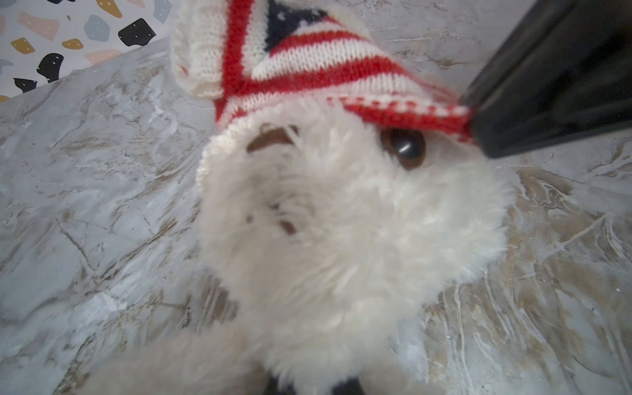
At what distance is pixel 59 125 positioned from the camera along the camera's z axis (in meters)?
0.31

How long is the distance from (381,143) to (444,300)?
0.539 feet

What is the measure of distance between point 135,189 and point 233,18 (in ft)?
0.79

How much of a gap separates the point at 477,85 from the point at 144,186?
30.2 cm

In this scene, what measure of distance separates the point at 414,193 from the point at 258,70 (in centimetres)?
7.0

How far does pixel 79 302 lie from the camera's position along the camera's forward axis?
0.645 feet

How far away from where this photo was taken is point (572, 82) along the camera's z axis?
1.60 inches

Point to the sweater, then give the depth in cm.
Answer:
(307,58), 7.9 cm

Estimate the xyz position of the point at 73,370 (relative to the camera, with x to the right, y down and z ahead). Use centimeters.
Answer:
(-18.7, 11.9, 17.3)

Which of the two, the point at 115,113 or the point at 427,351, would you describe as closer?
the point at 427,351

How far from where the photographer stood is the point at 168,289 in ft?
0.64

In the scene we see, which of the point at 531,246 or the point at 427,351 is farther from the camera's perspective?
the point at 531,246

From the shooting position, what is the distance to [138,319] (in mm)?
186

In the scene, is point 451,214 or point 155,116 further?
point 155,116

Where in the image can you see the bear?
[342, 222]

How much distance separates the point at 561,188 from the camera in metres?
0.21

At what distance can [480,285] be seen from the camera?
178 millimetres

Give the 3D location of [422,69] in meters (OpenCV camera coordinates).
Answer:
(0.153, -0.179, 0.305)

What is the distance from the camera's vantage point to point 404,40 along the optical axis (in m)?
0.34
